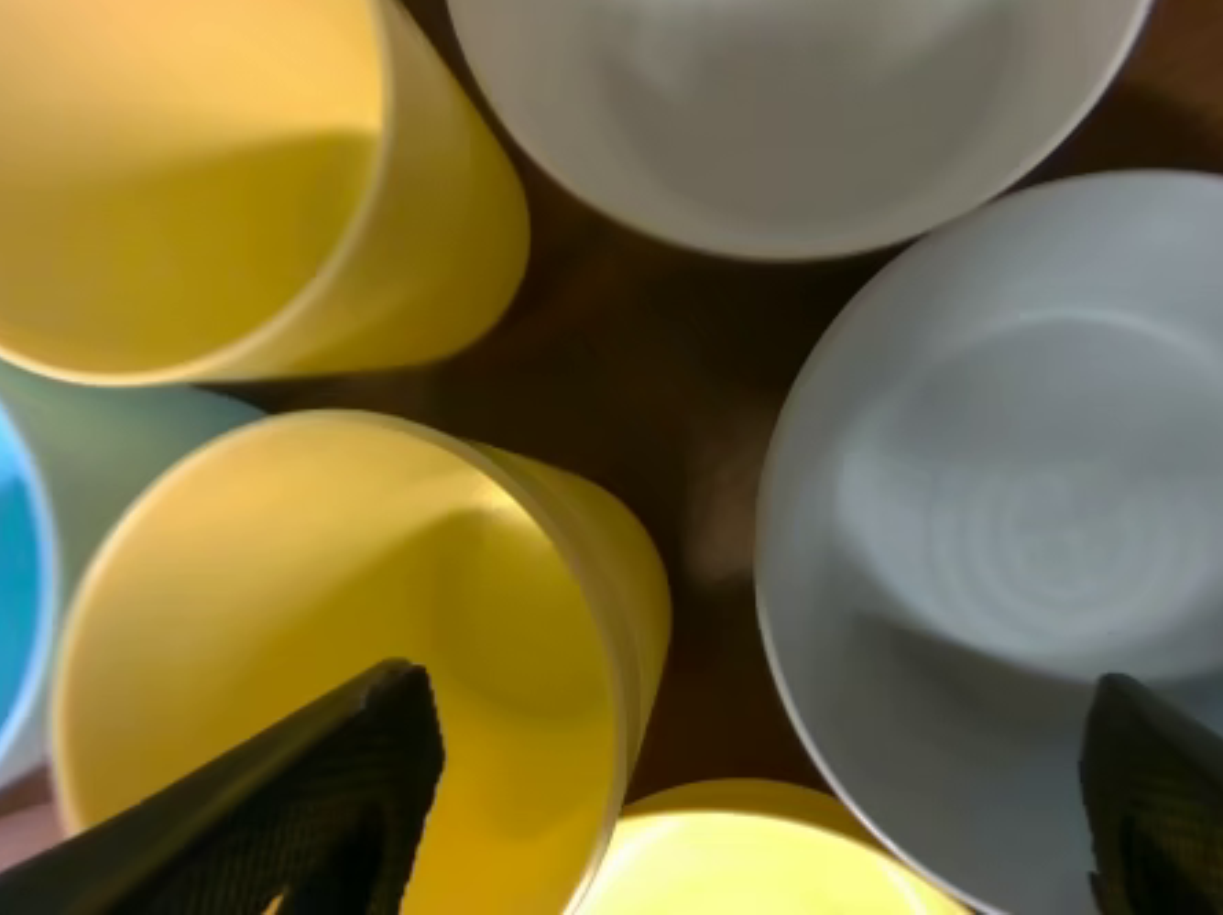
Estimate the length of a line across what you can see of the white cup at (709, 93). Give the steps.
Physical size ≈ 9.8 cm
Edges: (485, 93), (1100, 93)
Size in the image = 1100 - 485 = 615 px
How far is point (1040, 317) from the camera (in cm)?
17.6
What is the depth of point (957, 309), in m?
0.168
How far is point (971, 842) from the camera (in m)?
0.145
